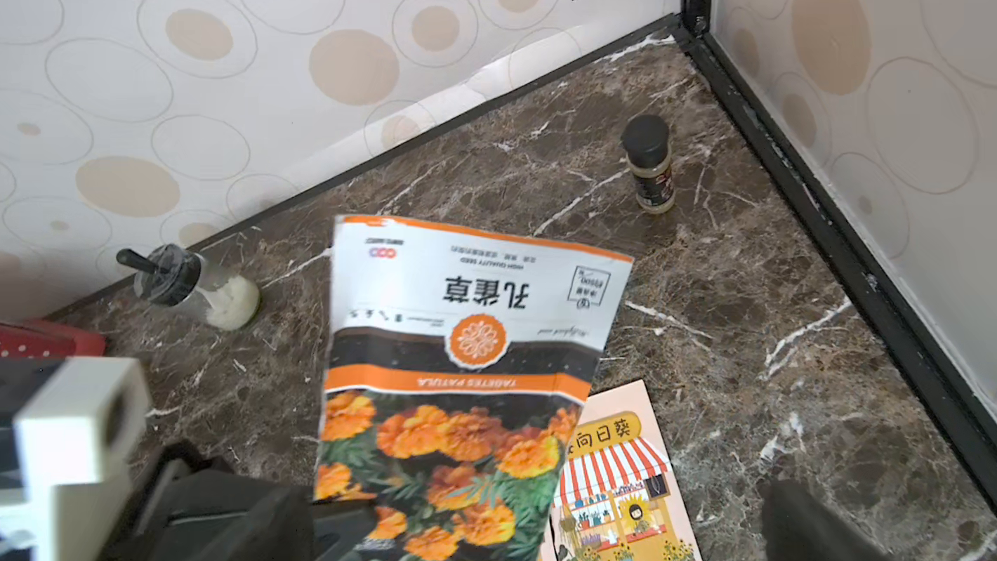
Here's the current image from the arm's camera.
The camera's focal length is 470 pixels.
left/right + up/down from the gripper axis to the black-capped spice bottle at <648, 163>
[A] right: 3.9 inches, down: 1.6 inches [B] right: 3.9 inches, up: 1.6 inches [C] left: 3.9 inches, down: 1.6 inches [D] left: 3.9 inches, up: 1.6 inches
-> A
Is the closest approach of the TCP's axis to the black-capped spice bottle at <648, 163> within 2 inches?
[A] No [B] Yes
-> A
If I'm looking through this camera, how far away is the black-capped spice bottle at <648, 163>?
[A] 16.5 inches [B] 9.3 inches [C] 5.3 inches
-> A
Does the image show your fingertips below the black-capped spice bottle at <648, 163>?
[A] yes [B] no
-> A
